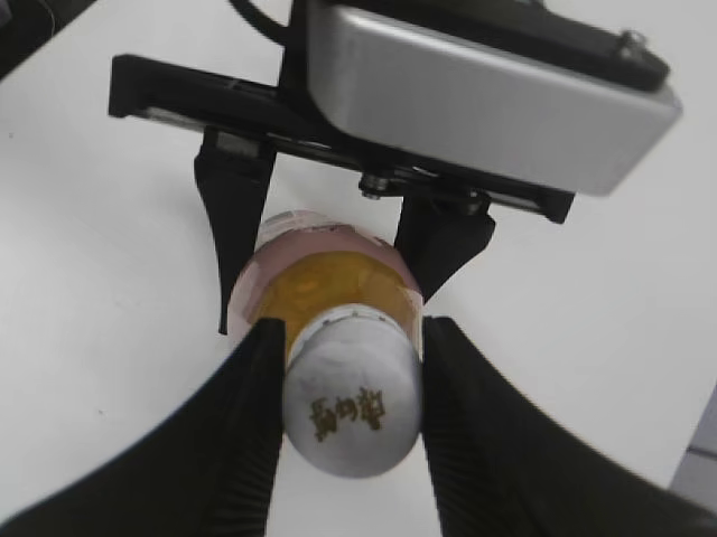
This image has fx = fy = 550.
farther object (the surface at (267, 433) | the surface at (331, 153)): the surface at (331, 153)
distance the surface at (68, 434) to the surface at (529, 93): 0.268 meters
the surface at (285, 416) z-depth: 0.109 meters
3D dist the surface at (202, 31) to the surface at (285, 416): 0.295 meters
